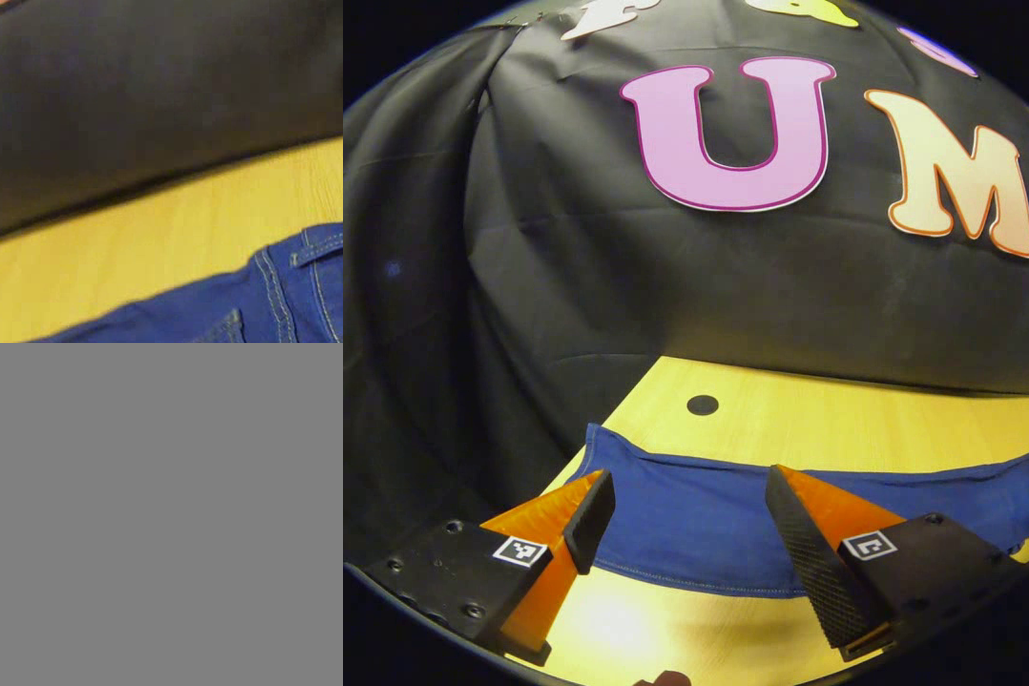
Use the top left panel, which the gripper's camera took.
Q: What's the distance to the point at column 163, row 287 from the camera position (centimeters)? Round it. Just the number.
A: 33
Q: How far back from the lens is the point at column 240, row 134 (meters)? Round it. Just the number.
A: 0.43
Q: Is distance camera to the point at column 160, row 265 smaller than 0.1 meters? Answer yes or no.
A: No.
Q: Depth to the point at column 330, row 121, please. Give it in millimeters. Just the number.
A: 412
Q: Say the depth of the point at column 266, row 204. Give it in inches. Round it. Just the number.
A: 14
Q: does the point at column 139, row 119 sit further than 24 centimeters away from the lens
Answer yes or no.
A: Yes.
